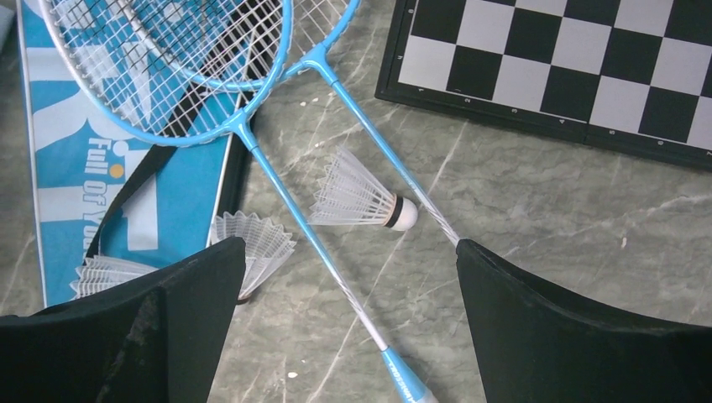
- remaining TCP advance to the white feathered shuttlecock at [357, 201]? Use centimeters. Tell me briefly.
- 8.1 cm or so.
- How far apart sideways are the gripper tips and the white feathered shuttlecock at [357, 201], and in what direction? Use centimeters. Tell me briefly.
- About 0.2 cm right.
